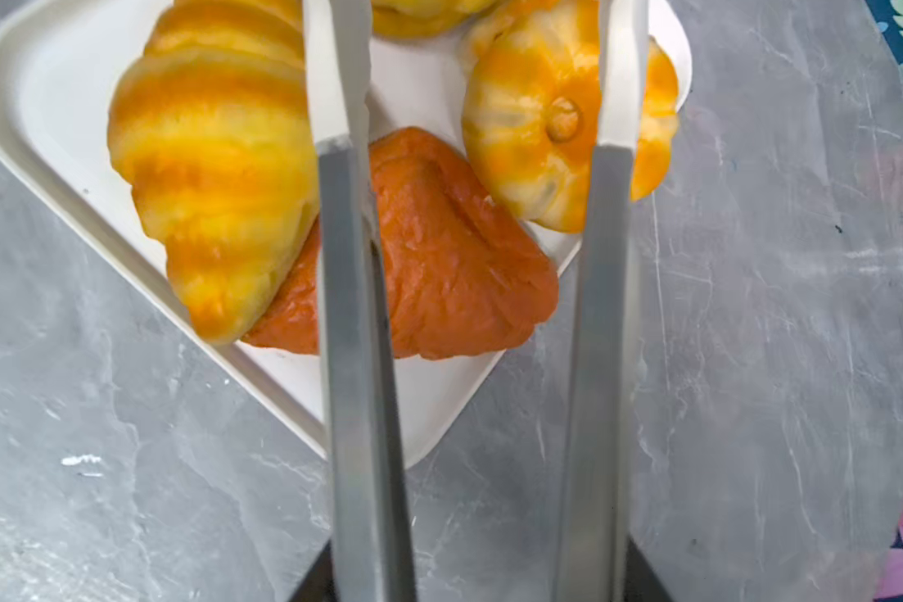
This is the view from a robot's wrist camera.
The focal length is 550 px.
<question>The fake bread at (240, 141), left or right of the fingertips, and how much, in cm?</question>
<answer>6.9 centimeters to the left</answer>
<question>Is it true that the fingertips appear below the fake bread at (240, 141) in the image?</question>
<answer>yes</answer>
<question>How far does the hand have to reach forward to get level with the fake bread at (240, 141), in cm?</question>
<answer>10.1 centimeters</answer>
